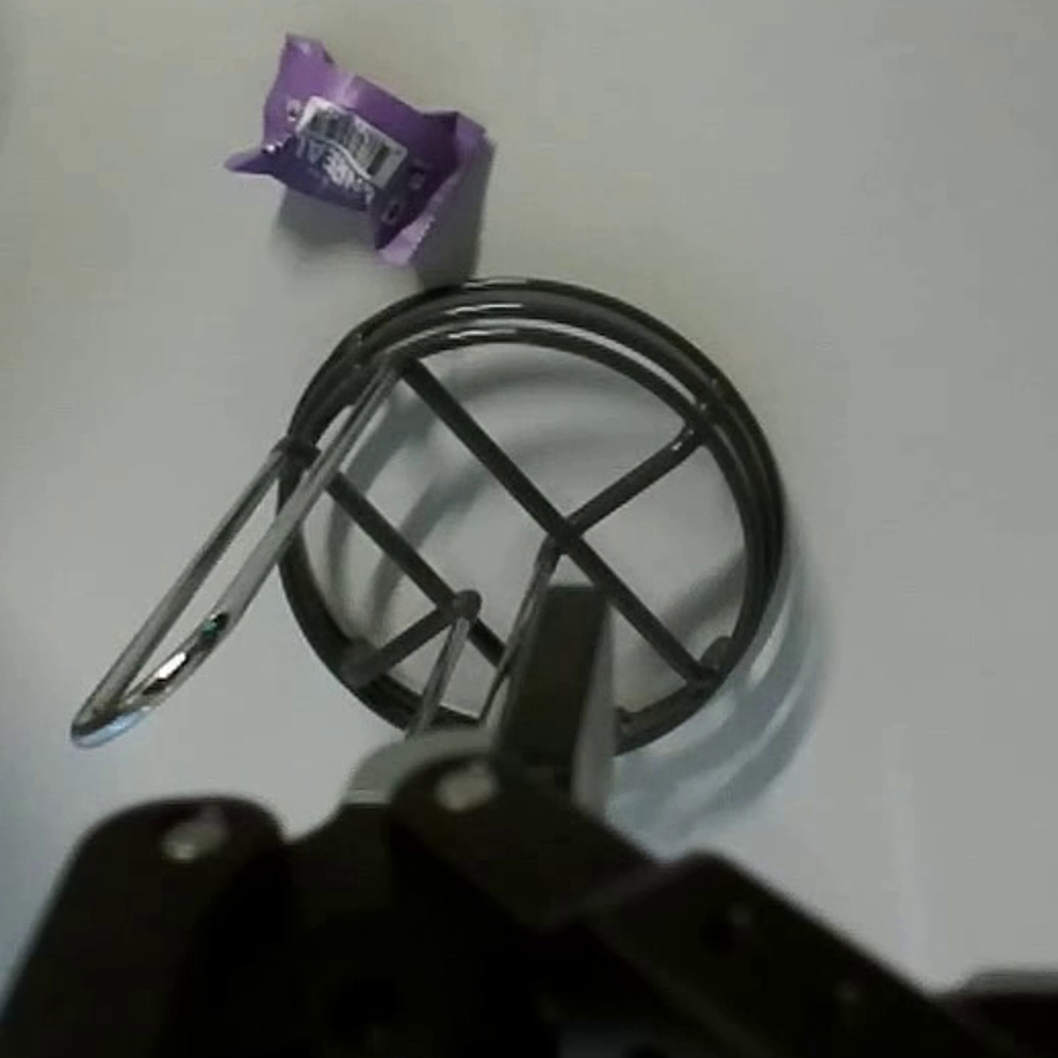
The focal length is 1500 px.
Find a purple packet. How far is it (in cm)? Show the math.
Location: (359, 152)
Edges: (264, 106), (446, 198)
Apparent span = √((446 - 264)² + (198 - 106)²) = 204 px
Actual span ≈ 5.8 cm
Depth = focal length · actual span / apparent span = 1500 · 5.8 / 204 = 42.6 cm
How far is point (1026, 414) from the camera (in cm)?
48.2
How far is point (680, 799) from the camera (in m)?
0.55
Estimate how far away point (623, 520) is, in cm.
50.2
